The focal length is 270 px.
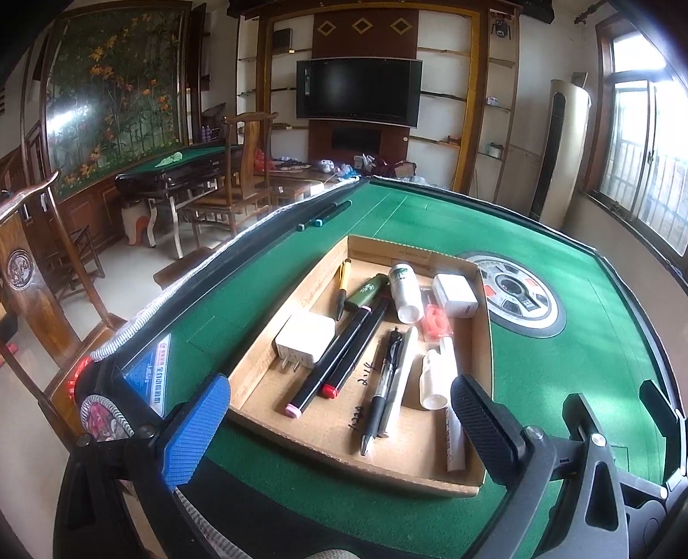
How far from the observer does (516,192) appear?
192.7 centimetres

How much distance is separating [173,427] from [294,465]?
14.4cm

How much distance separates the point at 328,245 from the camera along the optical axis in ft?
1.48

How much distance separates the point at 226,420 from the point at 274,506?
87 millimetres

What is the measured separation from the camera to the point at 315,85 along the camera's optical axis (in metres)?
2.15

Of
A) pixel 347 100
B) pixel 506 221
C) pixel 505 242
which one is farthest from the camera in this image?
pixel 347 100

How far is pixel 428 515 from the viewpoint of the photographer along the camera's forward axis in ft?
0.44

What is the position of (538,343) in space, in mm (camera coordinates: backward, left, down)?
(-285, -266, 81)

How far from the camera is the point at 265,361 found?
23.5 centimetres

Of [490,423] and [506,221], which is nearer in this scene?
[490,423]

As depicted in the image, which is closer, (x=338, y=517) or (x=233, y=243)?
(x=338, y=517)

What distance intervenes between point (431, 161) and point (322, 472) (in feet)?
8.68

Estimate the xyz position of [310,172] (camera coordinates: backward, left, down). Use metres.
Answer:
(-2.534, 0.336, -1.081)

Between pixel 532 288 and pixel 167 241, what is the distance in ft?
8.25

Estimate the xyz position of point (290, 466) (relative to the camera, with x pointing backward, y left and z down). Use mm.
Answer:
(-166, 41, 143)

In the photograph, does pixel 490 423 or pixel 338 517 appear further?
pixel 338 517

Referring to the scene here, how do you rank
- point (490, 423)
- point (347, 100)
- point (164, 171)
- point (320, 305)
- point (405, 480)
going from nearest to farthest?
point (490, 423) < point (405, 480) < point (320, 305) < point (164, 171) < point (347, 100)

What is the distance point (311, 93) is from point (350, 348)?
2798 mm

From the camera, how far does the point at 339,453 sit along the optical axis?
0.17 metres

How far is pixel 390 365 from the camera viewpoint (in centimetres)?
23.8

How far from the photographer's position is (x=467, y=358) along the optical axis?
0.26 meters

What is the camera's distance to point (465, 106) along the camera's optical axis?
185.3cm

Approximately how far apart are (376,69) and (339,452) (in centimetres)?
269.1
